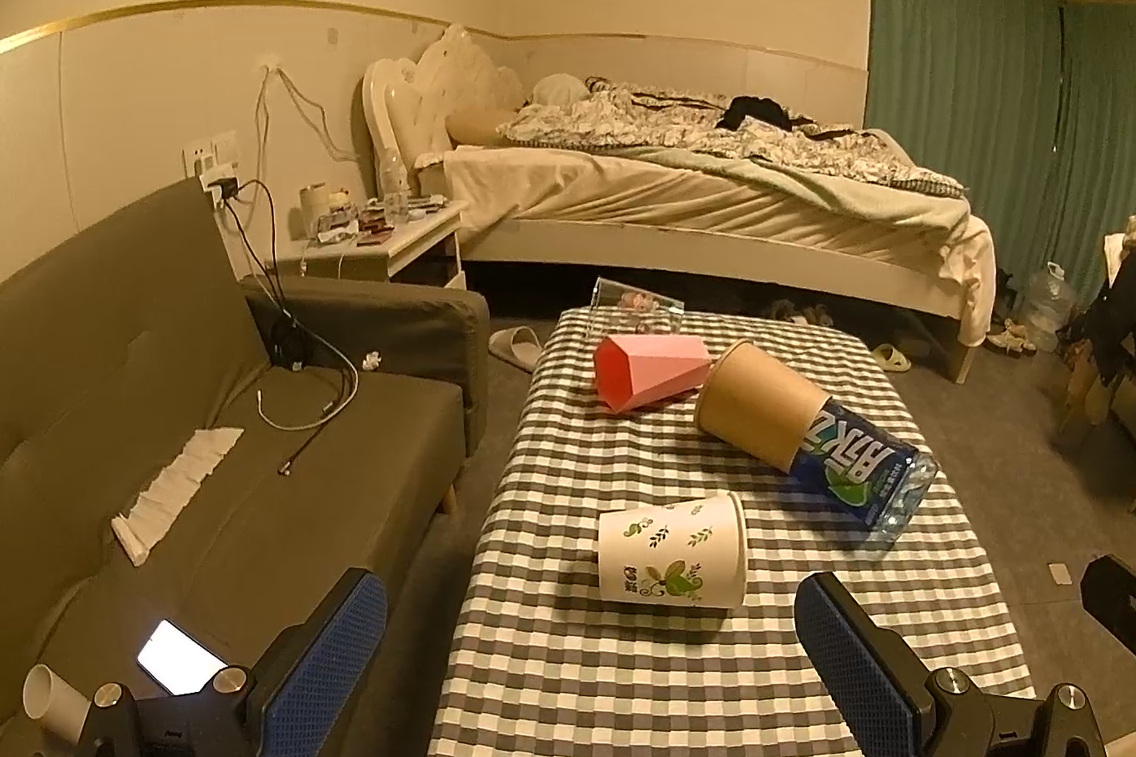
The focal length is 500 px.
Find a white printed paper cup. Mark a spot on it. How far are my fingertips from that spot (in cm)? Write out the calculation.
Where the fingertips would meet: at (588, 562), depth ≈ 13.1 cm
White printed paper cup: at (677, 552), depth ≈ 26.2 cm
Forward = object depth - fingertip depth = 26.2 - 13.1 = 13.1 cm
Right of the fingertips ≈ 4.8 cm
Down from the fingertips ≈ 3.0 cm
Total distance = √(forward² + right² + down²) = √(13.1² + 4.8² + 3.0²) = 14.3 cm
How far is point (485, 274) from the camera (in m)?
1.77
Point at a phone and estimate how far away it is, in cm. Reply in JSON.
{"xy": [189, 670], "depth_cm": 38.8}
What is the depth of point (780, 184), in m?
1.26
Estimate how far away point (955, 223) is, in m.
1.15
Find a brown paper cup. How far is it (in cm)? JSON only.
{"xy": [754, 402], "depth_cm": 36.7}
